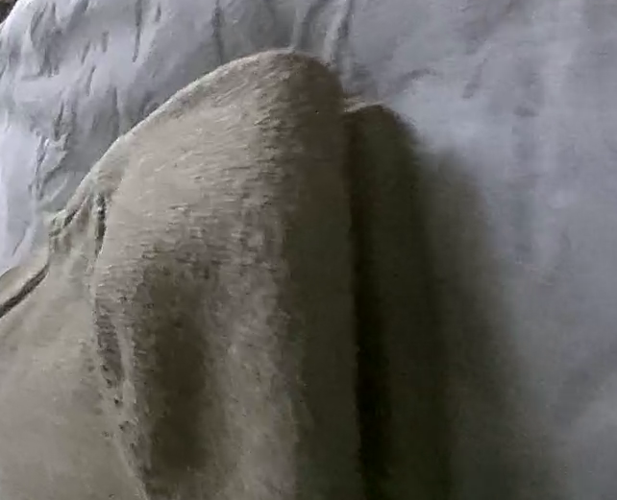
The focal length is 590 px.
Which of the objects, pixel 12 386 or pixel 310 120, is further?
pixel 12 386

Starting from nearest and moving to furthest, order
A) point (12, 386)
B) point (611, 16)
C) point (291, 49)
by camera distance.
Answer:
point (611, 16) < point (291, 49) < point (12, 386)

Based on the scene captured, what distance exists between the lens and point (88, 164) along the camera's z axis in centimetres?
26.7

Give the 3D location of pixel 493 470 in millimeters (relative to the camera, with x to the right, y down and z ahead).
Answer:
(33, 38, 97)

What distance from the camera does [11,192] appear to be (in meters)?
0.369

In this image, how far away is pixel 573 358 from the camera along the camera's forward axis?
9.0 centimetres

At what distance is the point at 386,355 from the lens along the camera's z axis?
117 millimetres

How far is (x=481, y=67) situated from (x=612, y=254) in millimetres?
45

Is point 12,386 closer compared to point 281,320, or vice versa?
point 281,320

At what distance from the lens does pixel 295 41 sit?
15.6 centimetres

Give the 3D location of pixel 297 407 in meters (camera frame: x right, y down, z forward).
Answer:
(-0.002, 0.029, 0.106)

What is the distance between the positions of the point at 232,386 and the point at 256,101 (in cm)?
6.2

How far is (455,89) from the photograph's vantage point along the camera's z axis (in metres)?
0.115

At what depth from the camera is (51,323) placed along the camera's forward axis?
0.225 m

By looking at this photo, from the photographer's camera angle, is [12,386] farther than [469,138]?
Yes

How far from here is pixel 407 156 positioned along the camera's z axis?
0.410 feet

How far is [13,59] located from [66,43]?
94 mm

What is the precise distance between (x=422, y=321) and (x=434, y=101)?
0.046 m

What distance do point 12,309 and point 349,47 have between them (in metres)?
0.212

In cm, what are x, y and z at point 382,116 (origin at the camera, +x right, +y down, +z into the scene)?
(1.6, -3.0, 13.1)

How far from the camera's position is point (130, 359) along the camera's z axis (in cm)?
13.8

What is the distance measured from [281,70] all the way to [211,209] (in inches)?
1.37

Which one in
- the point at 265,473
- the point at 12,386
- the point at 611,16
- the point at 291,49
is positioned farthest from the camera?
the point at 12,386
